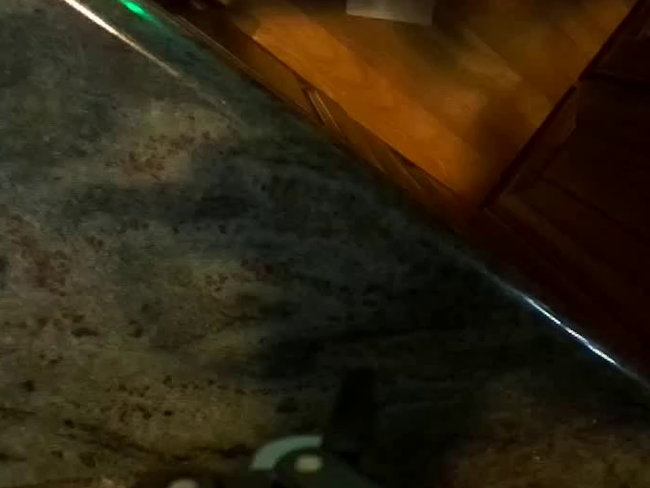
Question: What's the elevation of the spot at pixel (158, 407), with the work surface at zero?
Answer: around 0.000 metres

